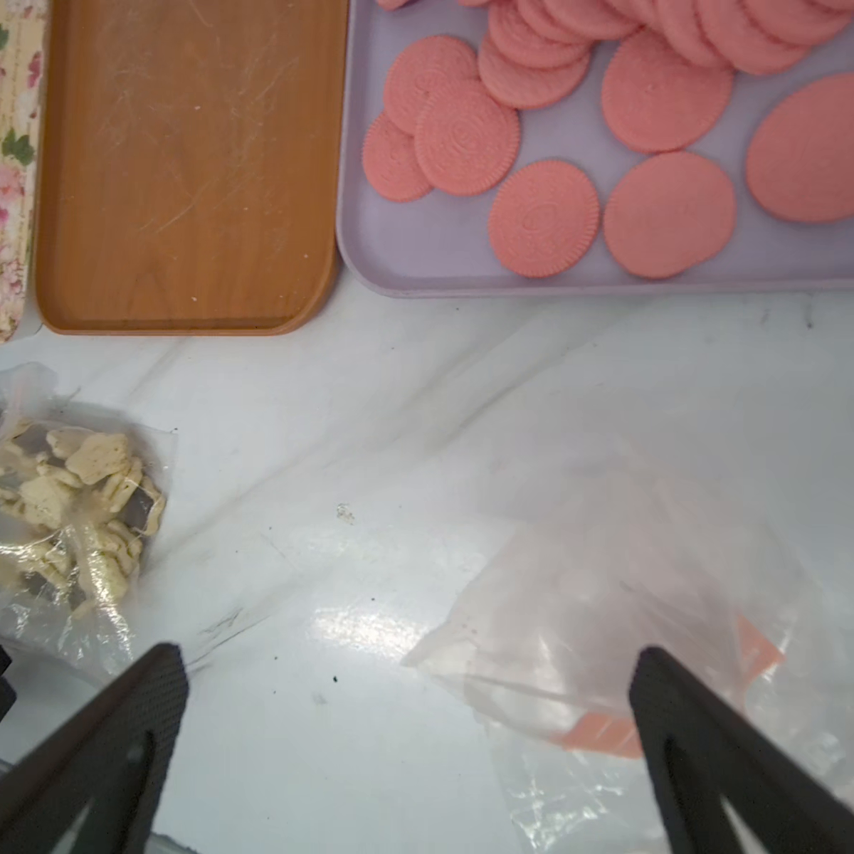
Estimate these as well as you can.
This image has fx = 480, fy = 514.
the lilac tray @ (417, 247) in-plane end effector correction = Right: 0.1 inches; up: 2.1 inches
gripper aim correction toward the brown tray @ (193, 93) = Left: 4.8 inches; up: 4.6 inches
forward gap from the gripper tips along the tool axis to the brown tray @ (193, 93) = 9.8 inches
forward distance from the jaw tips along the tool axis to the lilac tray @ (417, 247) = 6.2 inches
